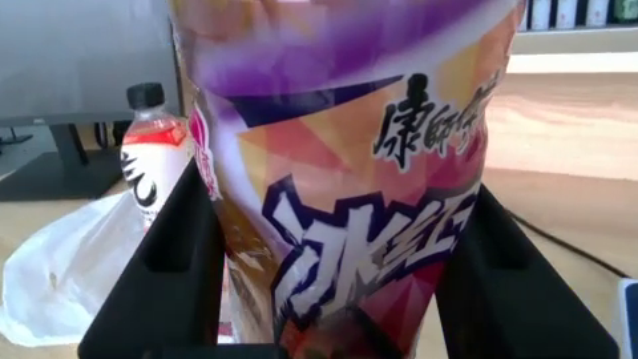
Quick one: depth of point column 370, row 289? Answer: 8.4 cm
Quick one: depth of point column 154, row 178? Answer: 34.7 cm
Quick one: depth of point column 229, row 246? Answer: 9.3 cm
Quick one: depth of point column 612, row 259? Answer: 42.7 cm
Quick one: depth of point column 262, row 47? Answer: 5.9 cm
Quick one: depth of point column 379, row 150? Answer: 6.7 cm
